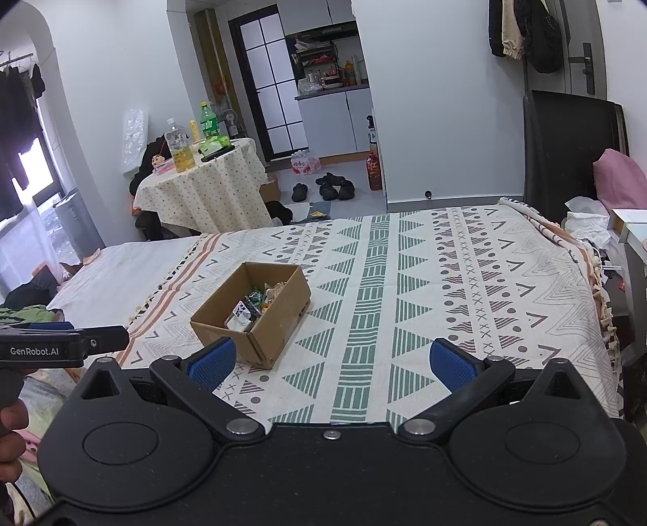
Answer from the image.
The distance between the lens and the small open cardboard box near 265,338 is 18.6 in.
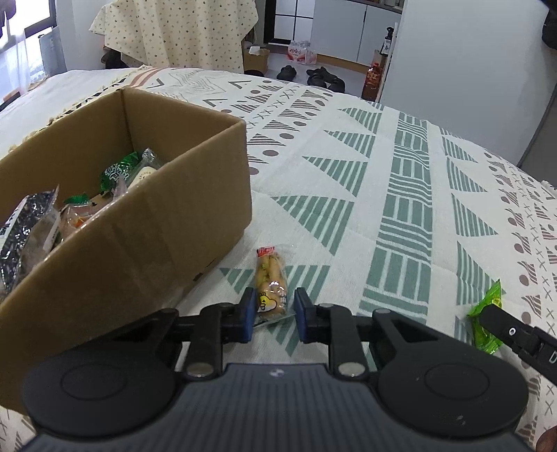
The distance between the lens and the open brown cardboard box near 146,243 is 3.9 in.
